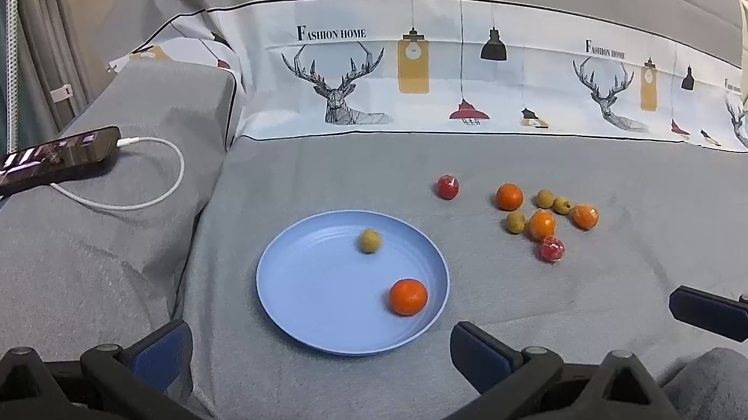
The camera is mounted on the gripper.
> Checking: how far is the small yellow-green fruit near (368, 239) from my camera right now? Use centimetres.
44.0
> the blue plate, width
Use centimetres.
19.7
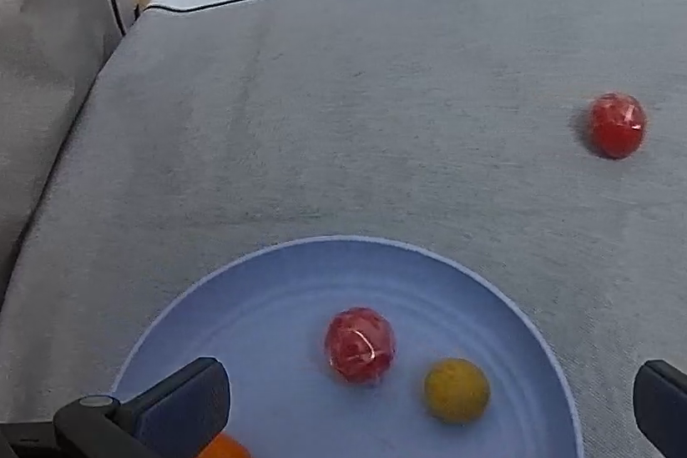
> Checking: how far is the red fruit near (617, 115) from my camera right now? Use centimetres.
31.0
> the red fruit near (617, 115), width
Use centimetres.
3.0
